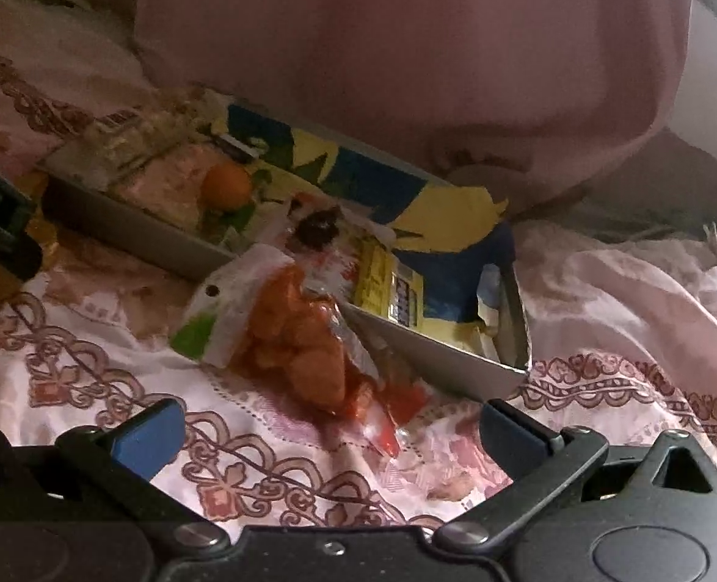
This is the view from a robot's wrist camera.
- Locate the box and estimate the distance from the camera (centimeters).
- (449, 367), 27.3 centimeters
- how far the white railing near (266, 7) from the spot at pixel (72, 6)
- I'd need a view that shows the white railing, and this one doesn't.
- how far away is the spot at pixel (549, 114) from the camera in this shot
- 52.3 centimeters.
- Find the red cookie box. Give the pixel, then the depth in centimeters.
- No red cookie box in view, so I can't say.
